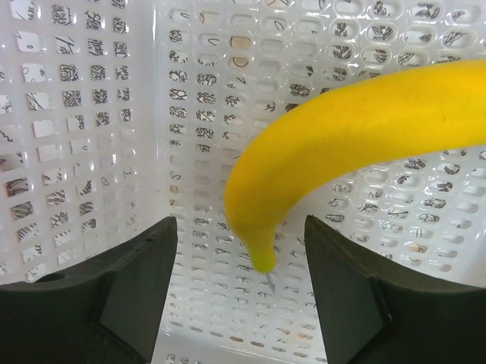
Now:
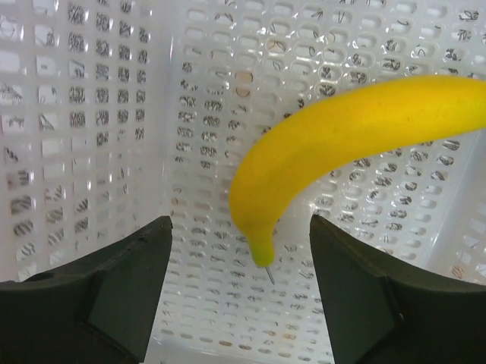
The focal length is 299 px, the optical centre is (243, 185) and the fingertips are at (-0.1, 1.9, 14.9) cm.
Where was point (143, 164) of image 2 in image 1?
[145, 146]
